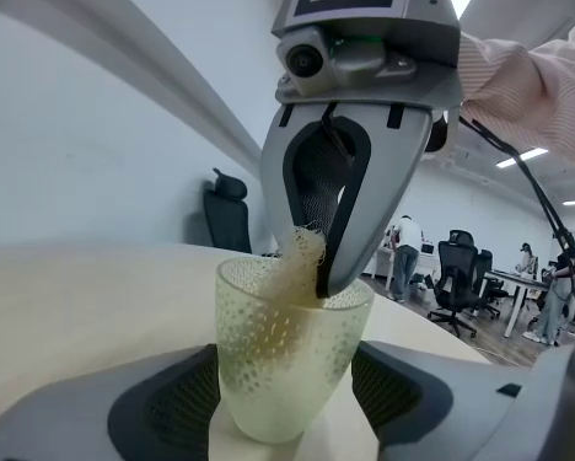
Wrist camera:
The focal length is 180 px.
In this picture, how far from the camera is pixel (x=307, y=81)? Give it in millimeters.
111mm
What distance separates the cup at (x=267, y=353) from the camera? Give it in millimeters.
63mm
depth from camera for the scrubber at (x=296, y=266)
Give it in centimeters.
9.7cm
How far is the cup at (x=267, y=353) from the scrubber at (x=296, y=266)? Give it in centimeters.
4.7cm
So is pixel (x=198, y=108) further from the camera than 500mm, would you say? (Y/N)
Y
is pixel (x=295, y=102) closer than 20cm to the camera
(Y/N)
Y
